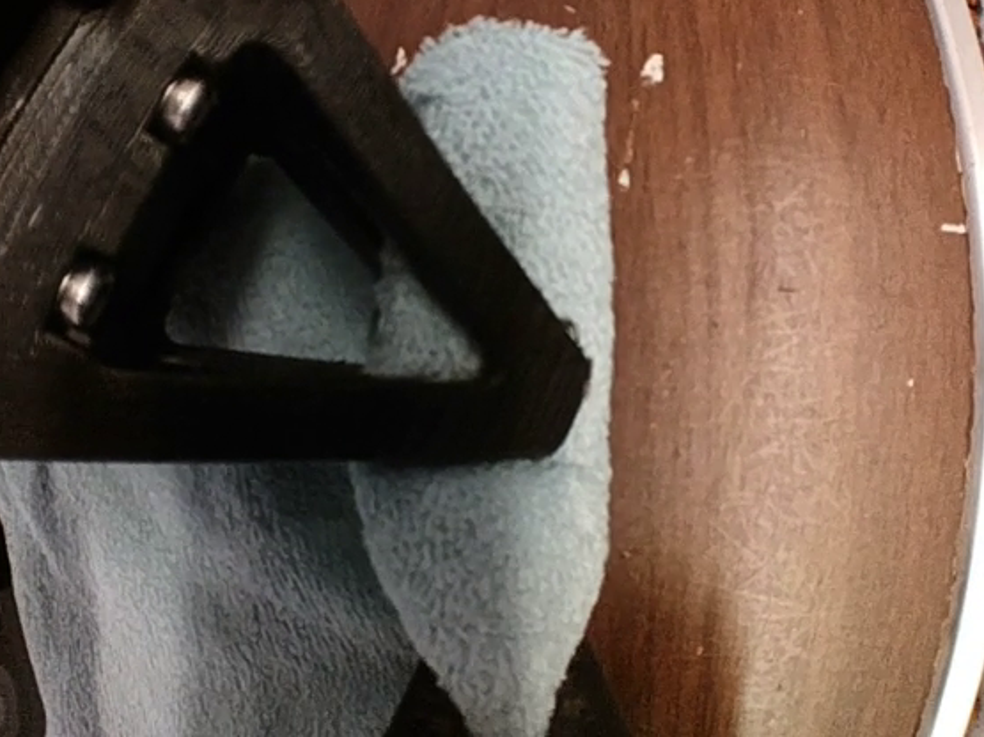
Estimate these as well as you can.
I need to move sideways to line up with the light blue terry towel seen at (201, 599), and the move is 64 mm to the left.
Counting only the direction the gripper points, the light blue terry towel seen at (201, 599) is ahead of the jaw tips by 9 mm.
